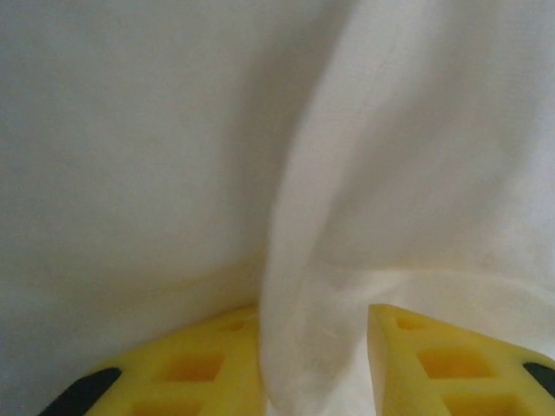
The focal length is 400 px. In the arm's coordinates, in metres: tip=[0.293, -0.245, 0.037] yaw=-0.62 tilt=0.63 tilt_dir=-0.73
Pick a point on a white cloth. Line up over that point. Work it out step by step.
White cloth: at (406, 113)
Where the gripper would land: (311, 315)
Gap right in the image ≈ 0.034 m
Gap up in the image ≈ 0.042 m
Image right, in the arm's axes = (cos(yaw), sin(yaw)) = (cos(-0.62), sin(-0.62)) = (0.814, -0.581)
Image up, in the arm's axes = (-sin(yaw), cos(yaw)) = (0.581, 0.814)
Move = gap right * image right + gap up * image up = 0.034 * (0.814, -0.581) + 0.042 * (0.581, 0.814) = (0.052, 0.014) m
New position = tip + move = (0.293, -0.245) + (0.052, 0.014) = (0.345, -0.231) m
Length of the move = sqrt(0.052^2 + 0.014^2) = 0.054 m
Lined up already (within 0.02 m)? 0.054 >= 0.02, so no
